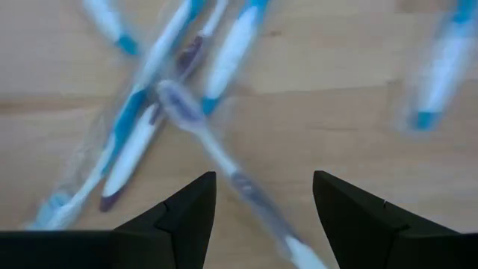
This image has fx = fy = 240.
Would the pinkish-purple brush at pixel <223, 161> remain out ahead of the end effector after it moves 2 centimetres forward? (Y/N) Y
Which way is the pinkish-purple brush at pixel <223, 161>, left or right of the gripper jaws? Left for the pinkish-purple brush at pixel <223, 161>.
